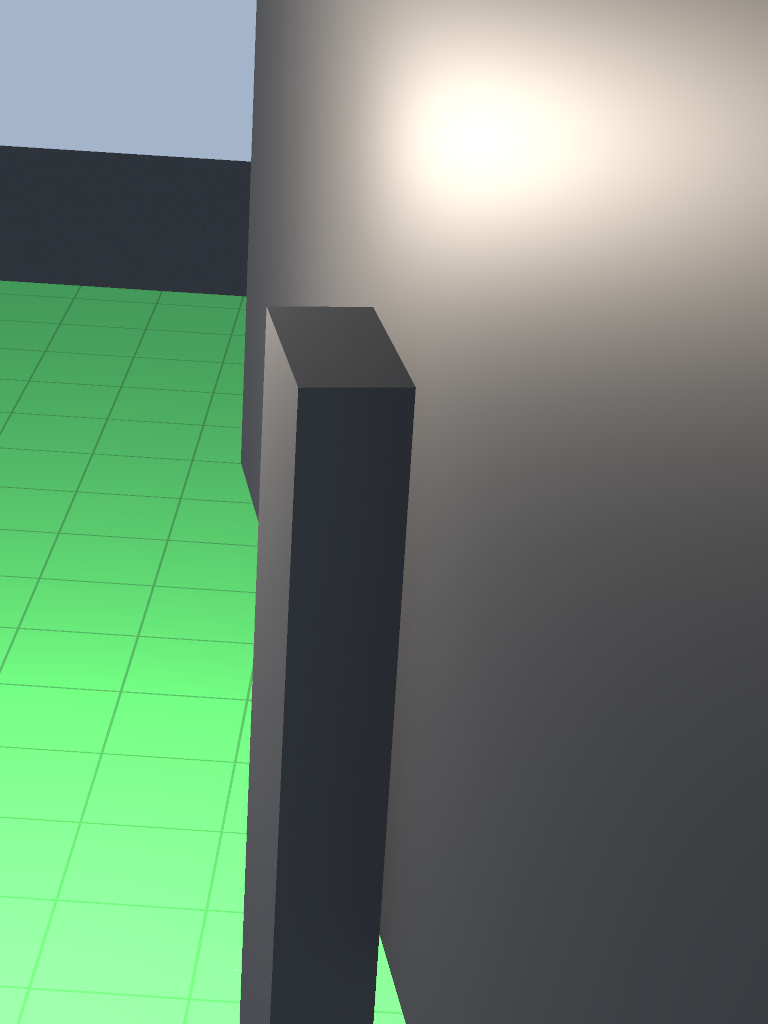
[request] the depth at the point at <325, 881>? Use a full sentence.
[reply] The estimated depth of the point at <325, 881> from the camera is 20.1 inches.
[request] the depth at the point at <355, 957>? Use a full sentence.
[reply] The estimated depth of the point at <355, 957> from the camera is 20.5 inches.
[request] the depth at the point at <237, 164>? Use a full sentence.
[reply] The estimated depth of the point at <237, 164> from the camera is 199.1 inches.
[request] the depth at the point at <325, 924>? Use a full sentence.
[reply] The estimated depth of the point at <325, 924> from the camera is 20.3 inches.
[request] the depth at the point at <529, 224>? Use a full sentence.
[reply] The estimated depth of the point at <529, 224> from the camera is 14.7 inches.
